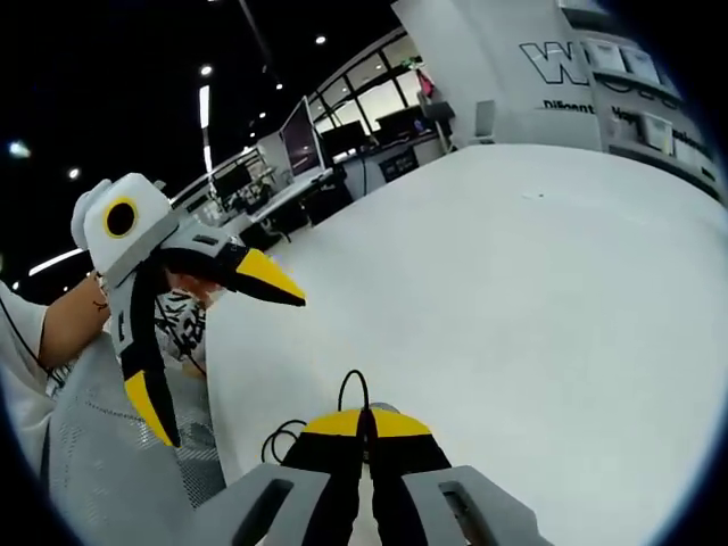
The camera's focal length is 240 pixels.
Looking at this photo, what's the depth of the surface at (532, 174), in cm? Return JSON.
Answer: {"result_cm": 40.9}
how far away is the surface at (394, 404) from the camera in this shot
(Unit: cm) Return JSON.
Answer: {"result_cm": 16.7}
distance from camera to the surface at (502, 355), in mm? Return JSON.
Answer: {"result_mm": 161}
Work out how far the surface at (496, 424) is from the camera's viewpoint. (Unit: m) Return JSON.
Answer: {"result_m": 0.123}
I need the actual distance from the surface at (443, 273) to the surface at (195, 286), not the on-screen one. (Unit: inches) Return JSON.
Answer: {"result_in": 10.3}
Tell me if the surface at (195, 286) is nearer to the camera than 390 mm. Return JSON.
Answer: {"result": true}
